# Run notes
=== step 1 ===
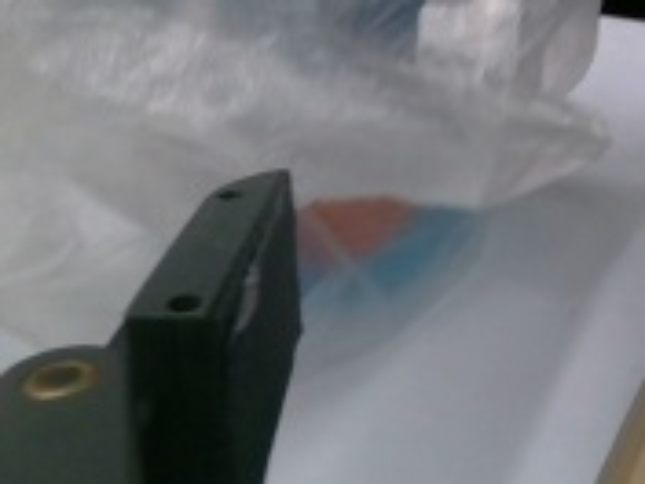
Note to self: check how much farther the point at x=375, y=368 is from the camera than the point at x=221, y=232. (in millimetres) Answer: 220
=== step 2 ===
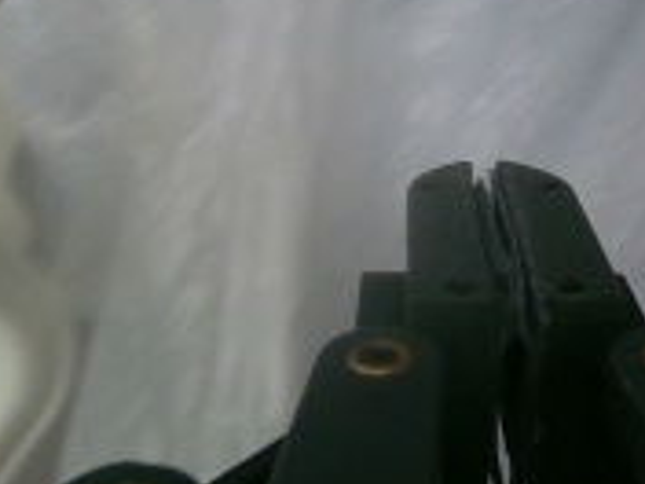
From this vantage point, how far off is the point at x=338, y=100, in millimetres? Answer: 150
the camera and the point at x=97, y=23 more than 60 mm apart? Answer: Yes.
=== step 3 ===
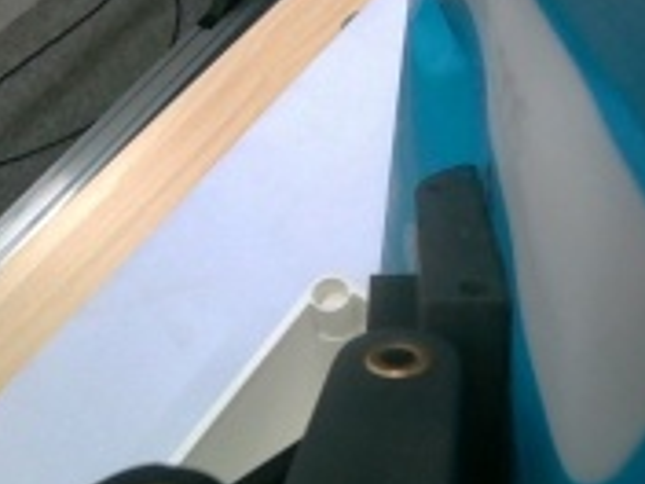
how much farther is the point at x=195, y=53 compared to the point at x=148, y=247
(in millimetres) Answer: 1067
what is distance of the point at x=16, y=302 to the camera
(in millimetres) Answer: 491
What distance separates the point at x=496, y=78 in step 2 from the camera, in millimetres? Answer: 149
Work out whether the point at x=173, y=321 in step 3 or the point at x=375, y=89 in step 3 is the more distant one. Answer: point at x=375, y=89 in step 3
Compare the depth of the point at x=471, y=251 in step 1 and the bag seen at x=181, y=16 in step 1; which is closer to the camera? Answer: bag seen at x=181, y=16 in step 1
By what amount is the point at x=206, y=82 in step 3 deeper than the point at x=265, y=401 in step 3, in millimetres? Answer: 211
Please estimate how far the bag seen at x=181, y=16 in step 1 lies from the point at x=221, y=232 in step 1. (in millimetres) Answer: 143
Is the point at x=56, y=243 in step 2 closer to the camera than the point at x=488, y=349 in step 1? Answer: Yes.
